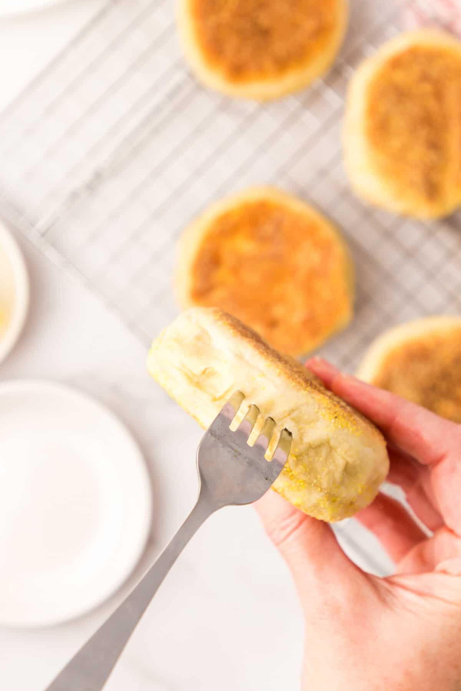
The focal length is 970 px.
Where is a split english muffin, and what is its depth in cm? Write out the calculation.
Pixel: (281, 394)
Edge pixels: (168, 326), (376, 492)
Span in the image = sqrt((376 - 168)^2 + (492 - 326)^2) = 266 px
Physical span ≈ 8.7 cm
Distance from the camera = focal length * physical span / span in the image = 970 * 8.7 / 266 = 31.7 cm
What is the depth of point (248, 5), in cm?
46.7
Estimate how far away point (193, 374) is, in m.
0.320
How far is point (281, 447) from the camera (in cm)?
30.5
